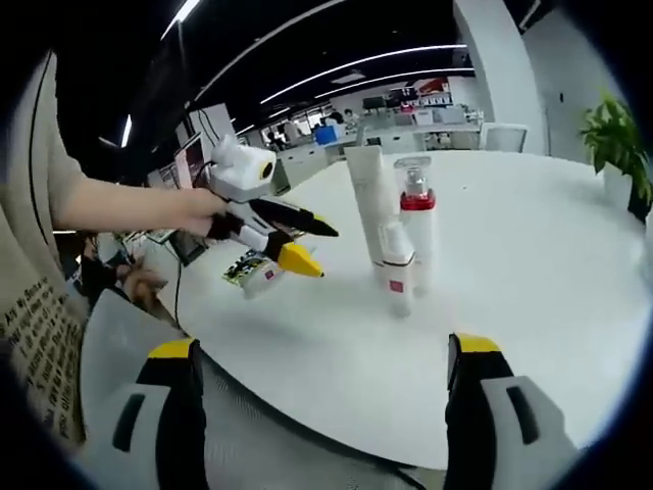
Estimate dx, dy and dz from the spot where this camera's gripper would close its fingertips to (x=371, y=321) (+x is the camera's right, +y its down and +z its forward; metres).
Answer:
(0.048, 0.039, 0.123)

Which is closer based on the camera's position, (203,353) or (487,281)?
(487,281)

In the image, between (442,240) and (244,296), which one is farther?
(244,296)

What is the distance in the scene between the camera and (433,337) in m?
0.20

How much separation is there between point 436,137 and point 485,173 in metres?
4.16

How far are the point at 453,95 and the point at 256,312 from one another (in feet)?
17.98

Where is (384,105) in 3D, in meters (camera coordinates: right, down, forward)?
(1.343, -3.112, 3.940)

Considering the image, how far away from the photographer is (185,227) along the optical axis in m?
0.25

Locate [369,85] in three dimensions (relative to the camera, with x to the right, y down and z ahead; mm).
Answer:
(1089, -3791, 3989)

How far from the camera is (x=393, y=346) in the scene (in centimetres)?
21.0

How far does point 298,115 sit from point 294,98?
49.8cm

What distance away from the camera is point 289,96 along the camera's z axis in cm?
443.4

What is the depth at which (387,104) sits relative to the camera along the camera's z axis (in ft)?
13.22

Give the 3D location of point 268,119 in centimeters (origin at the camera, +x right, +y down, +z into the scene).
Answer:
(-142.5, -323.5, 476.4)

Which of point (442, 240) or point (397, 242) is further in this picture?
point (442, 240)

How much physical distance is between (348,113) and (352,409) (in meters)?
5.40

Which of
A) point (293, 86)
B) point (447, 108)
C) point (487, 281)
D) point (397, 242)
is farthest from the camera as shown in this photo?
point (293, 86)

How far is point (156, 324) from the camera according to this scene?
28.6cm

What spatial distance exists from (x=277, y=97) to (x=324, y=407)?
19.206ft

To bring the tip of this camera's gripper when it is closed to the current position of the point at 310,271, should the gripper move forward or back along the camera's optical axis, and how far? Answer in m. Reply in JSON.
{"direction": "forward", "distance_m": 0.071}

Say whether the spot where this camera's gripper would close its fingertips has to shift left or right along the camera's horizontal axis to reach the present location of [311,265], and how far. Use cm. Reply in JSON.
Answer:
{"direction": "left", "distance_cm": 2.3}

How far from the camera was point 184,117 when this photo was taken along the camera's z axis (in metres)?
0.46

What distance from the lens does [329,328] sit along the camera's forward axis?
26.1cm

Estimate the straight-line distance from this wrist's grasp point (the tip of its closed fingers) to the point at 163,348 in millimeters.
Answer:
104

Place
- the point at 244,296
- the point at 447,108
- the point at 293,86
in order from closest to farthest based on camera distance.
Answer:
the point at 244,296 < the point at 447,108 < the point at 293,86

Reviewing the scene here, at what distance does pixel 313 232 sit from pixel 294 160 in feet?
9.55

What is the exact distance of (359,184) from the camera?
9.27 inches
